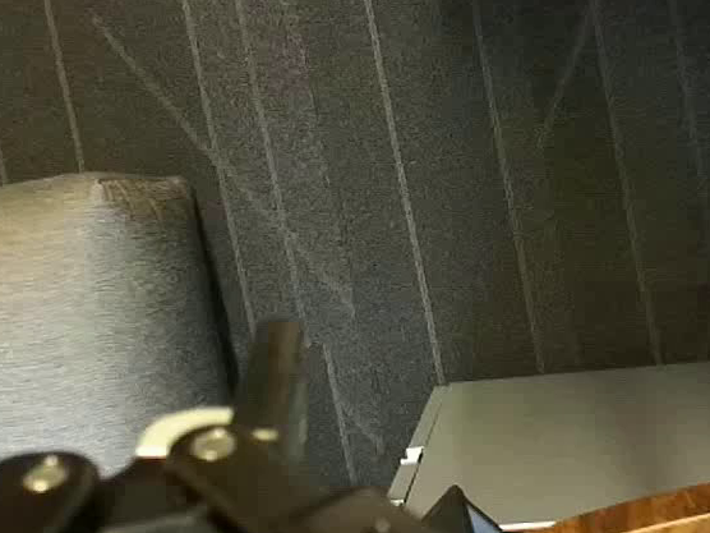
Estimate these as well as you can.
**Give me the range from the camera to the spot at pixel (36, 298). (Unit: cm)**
Roughly 101.3 centimeters from the viewpoint.

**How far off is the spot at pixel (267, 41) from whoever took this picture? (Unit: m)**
That's 1.304 meters.

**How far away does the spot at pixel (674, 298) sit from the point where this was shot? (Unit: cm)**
Maybe 123.5 centimeters.

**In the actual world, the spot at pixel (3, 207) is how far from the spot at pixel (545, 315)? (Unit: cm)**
Approximately 69.9 centimeters.

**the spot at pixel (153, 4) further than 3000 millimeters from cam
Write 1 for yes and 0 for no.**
0

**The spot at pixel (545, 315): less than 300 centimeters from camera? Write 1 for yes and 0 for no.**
1

